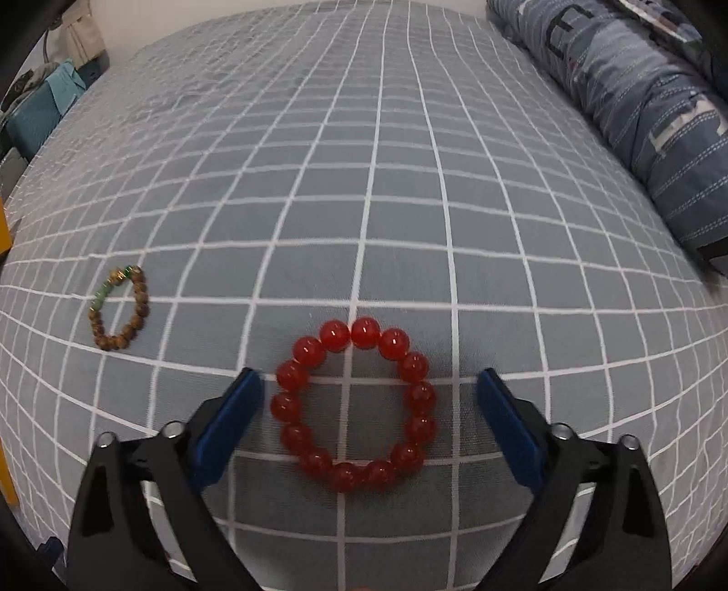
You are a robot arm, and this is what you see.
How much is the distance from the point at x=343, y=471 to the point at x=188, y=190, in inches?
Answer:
8.4
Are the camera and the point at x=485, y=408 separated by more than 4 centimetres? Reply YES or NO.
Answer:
YES.
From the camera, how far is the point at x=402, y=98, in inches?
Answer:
10.0
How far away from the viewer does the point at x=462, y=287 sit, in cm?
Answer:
14.1
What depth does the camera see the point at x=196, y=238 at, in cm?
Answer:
14.8
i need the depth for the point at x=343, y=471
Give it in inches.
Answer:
3.8
